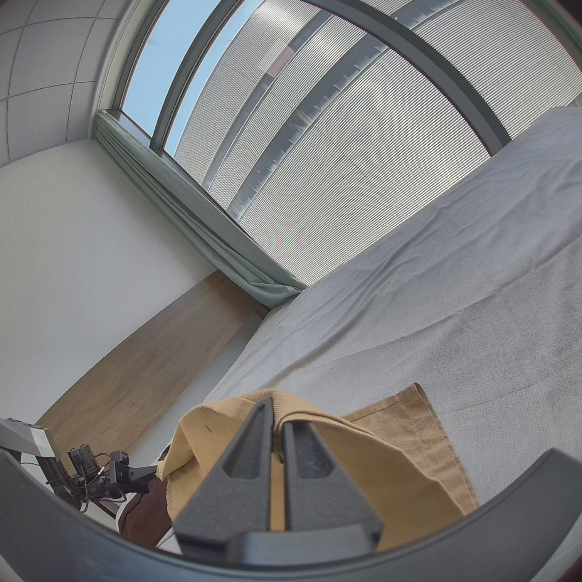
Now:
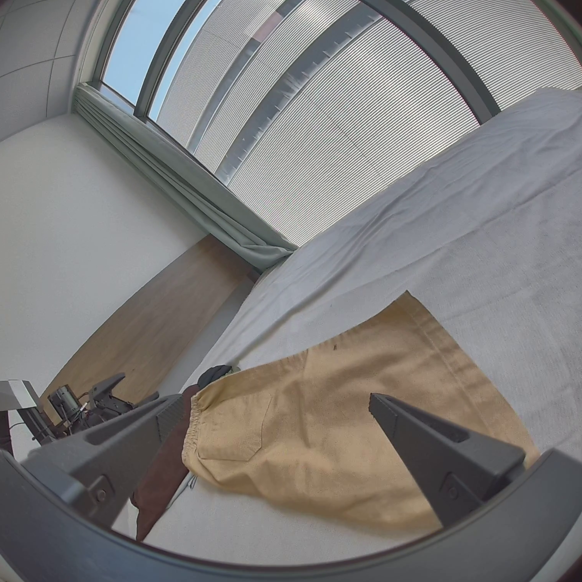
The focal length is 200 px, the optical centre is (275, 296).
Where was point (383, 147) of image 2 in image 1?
[392, 185]
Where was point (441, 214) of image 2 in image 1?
[454, 269]
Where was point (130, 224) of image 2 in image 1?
[141, 256]
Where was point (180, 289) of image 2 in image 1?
[186, 325]
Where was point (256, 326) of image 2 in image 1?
[257, 374]
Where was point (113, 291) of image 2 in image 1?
[119, 323]
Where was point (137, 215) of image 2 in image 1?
[148, 247]
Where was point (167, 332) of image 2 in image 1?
[170, 368]
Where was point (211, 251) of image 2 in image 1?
[219, 287]
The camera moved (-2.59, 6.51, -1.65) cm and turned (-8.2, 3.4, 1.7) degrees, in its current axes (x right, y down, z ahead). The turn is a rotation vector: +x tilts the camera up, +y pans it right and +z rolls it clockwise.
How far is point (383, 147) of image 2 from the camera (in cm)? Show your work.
Match in image 1: (392, 185)
Lens distortion: too large to triangulate
Depth by eye ≈ 75.6 cm
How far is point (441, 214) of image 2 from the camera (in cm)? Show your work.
Match in image 1: (454, 269)
Lens distortion: too large to triangulate
Depth by eye ≈ 31.8 cm
